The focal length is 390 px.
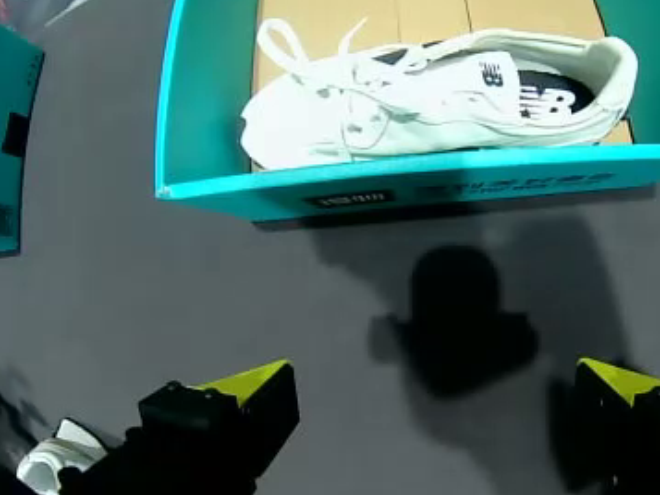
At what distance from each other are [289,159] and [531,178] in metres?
0.168

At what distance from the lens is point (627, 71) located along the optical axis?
16.4cm

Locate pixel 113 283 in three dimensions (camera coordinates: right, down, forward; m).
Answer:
(-0.244, 0.041, 0.387)

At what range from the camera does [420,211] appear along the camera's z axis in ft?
1.035

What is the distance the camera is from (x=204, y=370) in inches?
14.12

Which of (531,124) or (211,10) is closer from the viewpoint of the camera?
(531,124)

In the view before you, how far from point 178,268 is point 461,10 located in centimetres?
36.5

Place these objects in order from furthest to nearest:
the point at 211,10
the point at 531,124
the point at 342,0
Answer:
the point at 342,0 > the point at 211,10 > the point at 531,124

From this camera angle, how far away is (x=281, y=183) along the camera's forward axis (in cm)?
19.7

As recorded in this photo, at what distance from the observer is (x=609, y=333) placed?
0.903ft

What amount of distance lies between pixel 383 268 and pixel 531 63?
0.663 ft

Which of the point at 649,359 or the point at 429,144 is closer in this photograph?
the point at 429,144

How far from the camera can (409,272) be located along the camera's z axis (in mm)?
317

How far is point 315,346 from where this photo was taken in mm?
334

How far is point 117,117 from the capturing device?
1.301 feet

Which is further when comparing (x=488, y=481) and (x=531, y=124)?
(x=488, y=481)

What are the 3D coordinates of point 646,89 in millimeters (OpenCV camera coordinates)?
(258, -136, 230)

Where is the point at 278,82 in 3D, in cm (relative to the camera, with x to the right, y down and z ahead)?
(-4.5, -12.4, 28.3)

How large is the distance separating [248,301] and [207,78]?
19.0 cm

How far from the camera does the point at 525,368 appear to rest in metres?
0.292

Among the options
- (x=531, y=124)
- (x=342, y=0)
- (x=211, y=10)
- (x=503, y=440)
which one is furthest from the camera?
(x=342, y=0)

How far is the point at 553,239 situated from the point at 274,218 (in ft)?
0.781

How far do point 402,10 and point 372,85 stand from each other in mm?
154
